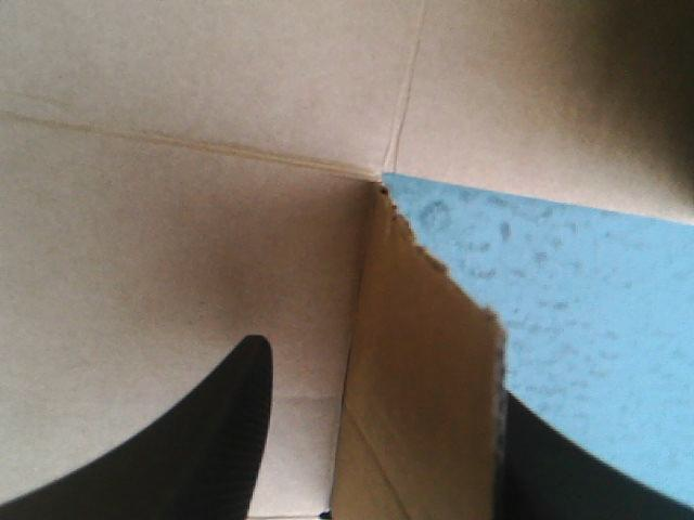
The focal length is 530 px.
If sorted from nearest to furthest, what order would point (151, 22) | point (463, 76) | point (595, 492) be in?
point (595, 492) < point (151, 22) < point (463, 76)

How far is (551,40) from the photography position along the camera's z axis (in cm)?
15.6

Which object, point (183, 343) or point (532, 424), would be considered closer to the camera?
point (532, 424)

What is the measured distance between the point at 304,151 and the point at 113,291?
60 mm

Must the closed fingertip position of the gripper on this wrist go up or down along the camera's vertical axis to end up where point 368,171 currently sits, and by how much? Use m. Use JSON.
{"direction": "up", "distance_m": 0.050}

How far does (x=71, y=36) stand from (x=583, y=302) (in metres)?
0.165

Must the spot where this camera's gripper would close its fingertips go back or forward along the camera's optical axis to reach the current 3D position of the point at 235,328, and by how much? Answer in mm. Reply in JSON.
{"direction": "forward", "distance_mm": 23}

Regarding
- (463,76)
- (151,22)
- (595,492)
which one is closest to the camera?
(595,492)

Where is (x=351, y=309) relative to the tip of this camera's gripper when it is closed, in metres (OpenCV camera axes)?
(0.000, -0.011, 0.032)

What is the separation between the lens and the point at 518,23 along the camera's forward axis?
15.1 cm

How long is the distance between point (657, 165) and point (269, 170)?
5.02 inches

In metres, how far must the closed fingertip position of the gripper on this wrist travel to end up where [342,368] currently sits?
0.036

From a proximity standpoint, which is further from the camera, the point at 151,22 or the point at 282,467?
the point at 282,467

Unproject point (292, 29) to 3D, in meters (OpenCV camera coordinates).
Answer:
(-0.013, -0.051, 0.134)

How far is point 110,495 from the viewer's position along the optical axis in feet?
0.205

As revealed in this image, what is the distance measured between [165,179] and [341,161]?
0.148 feet

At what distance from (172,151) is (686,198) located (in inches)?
6.55

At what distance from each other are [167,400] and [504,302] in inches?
4.07

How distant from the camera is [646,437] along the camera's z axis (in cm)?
20.3

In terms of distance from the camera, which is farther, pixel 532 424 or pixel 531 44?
pixel 531 44

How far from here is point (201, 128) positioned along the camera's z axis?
0.433 ft

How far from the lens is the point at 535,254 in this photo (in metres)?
0.169

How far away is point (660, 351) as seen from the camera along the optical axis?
0.636ft

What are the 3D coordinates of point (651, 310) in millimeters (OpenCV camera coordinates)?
(106, 26, 188)

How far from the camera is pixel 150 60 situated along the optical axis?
12.6 centimetres

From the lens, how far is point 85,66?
0.400 feet

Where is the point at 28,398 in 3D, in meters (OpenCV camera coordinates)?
(-0.078, 0.040, 0.133)
